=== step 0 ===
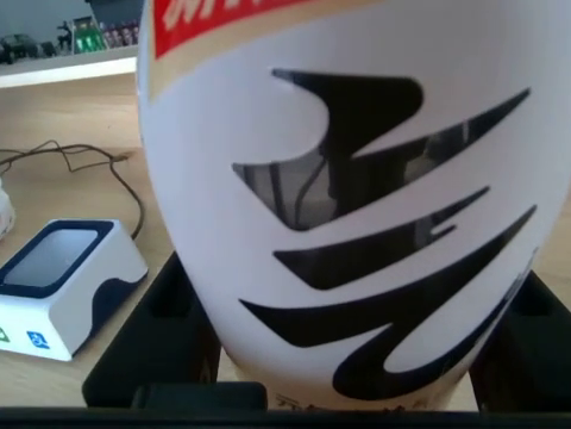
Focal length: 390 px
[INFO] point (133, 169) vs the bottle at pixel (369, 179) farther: point (133, 169)
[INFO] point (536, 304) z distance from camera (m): 0.081
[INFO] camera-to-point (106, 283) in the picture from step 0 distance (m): 0.345
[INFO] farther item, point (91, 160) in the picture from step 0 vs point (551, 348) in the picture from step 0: point (91, 160) in the picture from step 0
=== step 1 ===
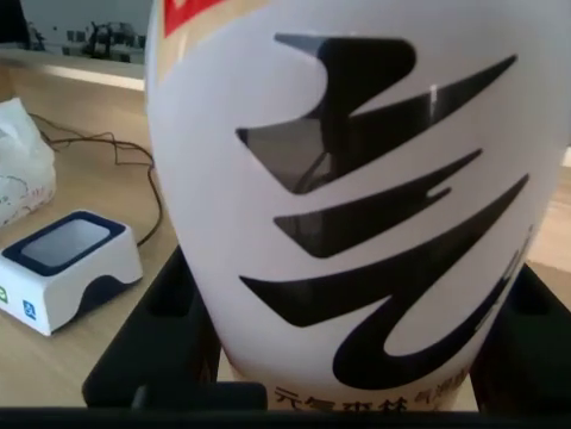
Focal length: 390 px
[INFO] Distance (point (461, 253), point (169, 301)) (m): 0.061
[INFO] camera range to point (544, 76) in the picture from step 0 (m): 0.049
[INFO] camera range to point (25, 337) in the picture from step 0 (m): 0.317
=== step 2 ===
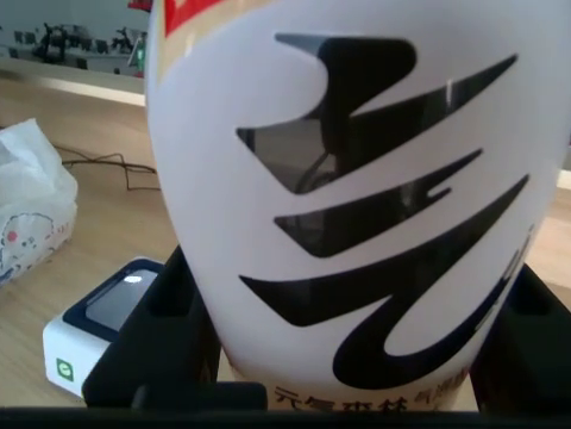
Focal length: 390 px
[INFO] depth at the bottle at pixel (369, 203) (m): 0.055
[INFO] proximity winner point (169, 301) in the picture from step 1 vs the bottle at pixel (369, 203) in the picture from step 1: bottle at pixel (369, 203) in the picture from step 1
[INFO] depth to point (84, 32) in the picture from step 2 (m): 3.519
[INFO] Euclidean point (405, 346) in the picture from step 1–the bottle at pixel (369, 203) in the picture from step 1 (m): 0.030
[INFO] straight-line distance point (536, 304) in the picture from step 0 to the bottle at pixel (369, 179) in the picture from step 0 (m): 0.057
